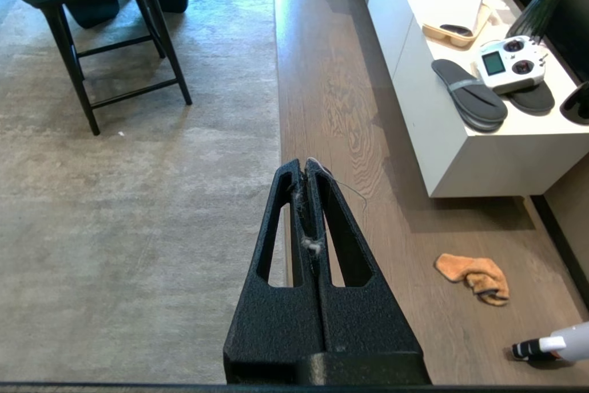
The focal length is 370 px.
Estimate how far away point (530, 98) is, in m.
1.004
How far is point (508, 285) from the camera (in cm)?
115.1
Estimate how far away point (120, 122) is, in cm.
153.9
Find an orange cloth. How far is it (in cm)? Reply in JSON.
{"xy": [479, 270], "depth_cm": 113.6}
